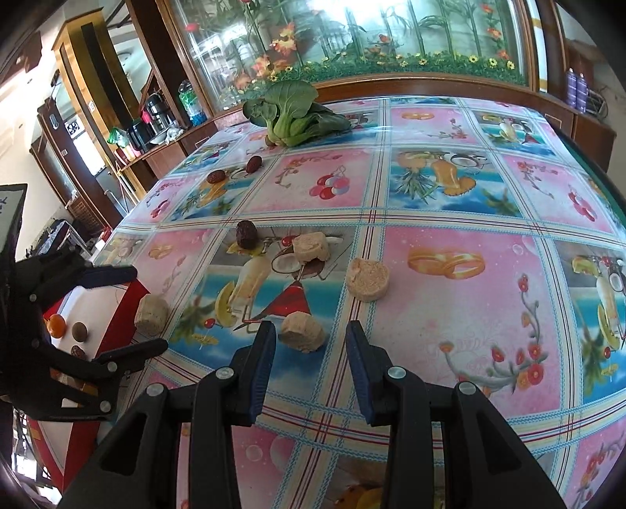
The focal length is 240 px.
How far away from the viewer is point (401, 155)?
23.9cm

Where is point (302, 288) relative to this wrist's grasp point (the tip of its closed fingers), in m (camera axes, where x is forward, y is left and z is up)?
(0.030, 0.006, 0.021)

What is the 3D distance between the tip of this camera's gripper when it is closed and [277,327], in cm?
2.7

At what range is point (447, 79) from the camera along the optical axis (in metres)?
0.707

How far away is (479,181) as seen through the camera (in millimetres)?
181

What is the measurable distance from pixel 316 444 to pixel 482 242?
0.165 m

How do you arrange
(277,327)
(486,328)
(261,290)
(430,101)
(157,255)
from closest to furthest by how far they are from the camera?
(486,328) < (277,327) < (261,290) < (157,255) < (430,101)

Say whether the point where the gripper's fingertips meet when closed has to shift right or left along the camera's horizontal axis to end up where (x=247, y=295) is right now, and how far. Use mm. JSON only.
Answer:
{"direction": "left", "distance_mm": 47}

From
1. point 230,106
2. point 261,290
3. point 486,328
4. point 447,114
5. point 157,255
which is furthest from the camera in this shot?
point 230,106

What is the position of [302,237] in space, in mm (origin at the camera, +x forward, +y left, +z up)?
(170, 5, 20)

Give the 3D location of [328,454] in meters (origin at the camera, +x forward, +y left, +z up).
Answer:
(0.089, -0.009, -0.091)

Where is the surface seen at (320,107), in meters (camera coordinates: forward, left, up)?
(0.297, -0.014, 0.229)

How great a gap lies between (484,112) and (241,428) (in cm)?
51.0

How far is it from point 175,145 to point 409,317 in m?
1.564

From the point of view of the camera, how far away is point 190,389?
7.1cm

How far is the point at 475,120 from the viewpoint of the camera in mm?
262

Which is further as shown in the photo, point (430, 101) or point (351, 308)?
point (430, 101)

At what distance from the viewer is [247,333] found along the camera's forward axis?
0.484 ft

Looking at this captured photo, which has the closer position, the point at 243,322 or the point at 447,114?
the point at 243,322

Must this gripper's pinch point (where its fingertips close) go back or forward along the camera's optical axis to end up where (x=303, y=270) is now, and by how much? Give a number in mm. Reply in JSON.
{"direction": "forward", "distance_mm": 39}

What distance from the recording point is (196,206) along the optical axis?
295 millimetres

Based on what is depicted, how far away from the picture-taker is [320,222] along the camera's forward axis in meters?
0.197

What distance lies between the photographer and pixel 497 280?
0.119 meters

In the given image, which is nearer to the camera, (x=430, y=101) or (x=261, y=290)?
(x=261, y=290)

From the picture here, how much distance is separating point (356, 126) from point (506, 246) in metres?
0.292

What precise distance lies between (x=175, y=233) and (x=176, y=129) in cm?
135.6

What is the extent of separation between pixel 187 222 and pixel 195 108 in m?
1.322
